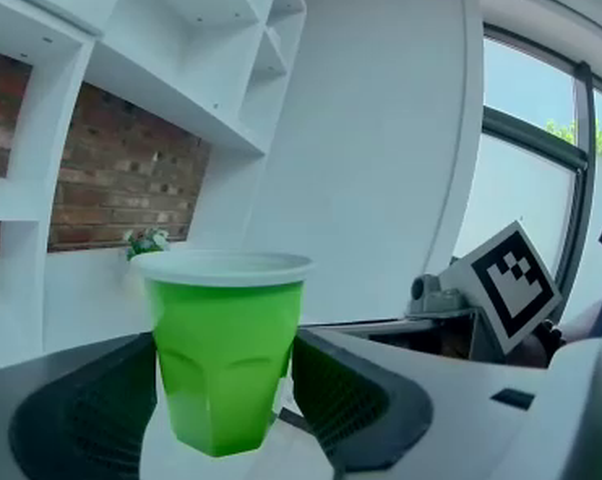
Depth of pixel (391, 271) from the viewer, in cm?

110.1 cm

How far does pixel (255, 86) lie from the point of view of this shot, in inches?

32.0 in

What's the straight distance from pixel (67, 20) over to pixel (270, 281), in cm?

37.1 cm

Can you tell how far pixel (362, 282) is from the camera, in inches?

43.8 in

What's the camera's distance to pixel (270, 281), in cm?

7.2 cm

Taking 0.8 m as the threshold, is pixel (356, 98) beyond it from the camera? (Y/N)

Y

